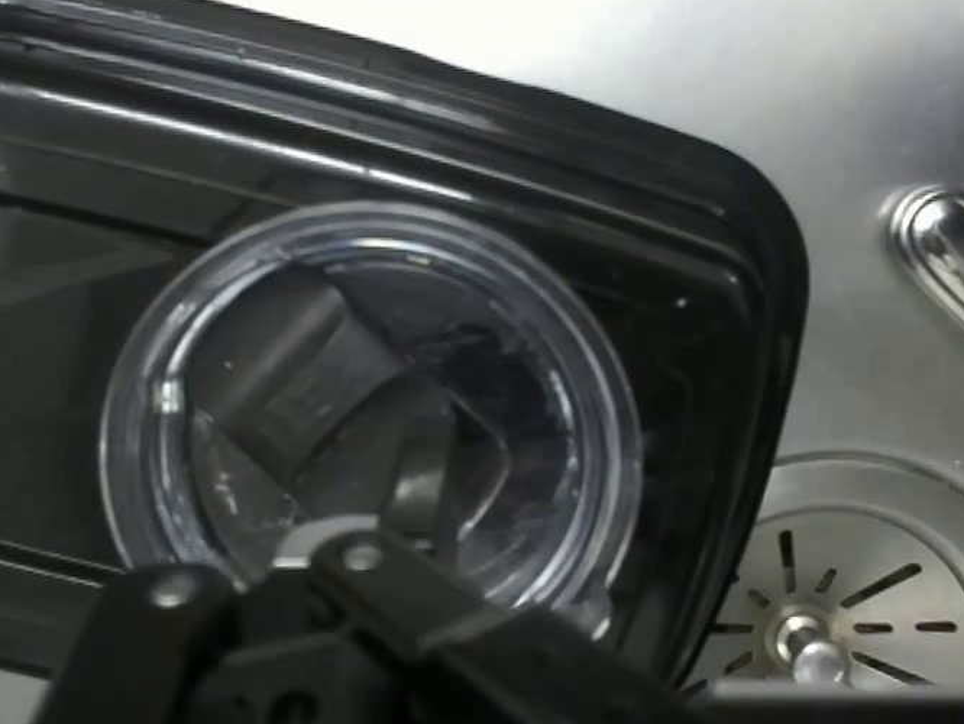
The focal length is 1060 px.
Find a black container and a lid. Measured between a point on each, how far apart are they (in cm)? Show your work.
Black container: at (49, 122), depth: about 18.0 cm
Lid: at (371, 372), depth: about 18.4 cm
Gap across the image: about 6.8 cm
Depth gap = 18.4 - 18.0 = 0.4 cm
Distance = sqrt(gap across the image^2 + depth gap^2) = sqrt(6.8^2 + 0.4^2) = 6.8 cm
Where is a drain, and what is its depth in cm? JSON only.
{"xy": [879, 600], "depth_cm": 25.2}
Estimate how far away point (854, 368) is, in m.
0.243
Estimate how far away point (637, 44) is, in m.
0.230
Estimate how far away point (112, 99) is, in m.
0.181
